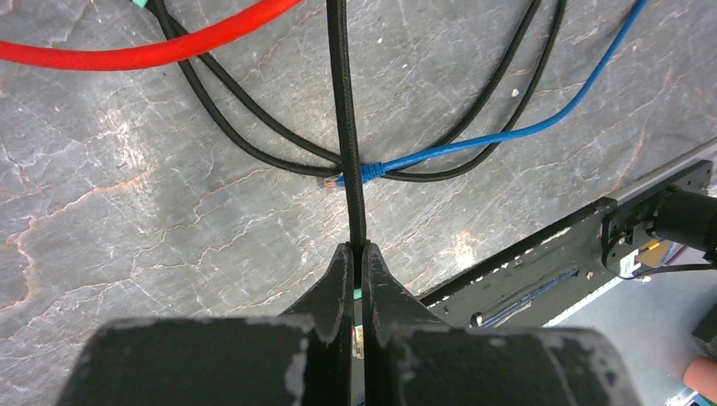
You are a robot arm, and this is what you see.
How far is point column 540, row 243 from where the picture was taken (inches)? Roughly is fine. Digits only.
15

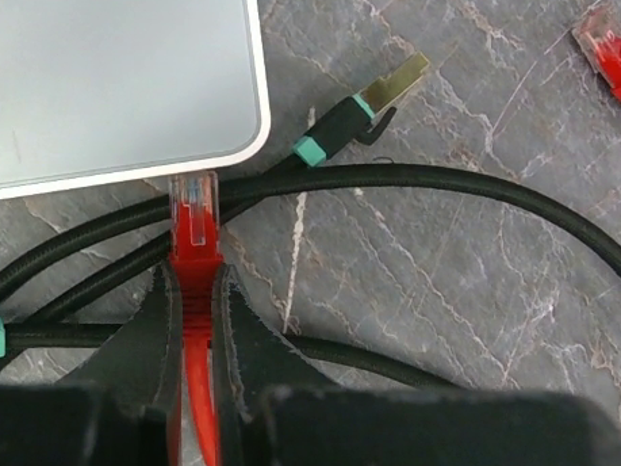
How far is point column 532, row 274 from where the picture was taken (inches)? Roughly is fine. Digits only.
8

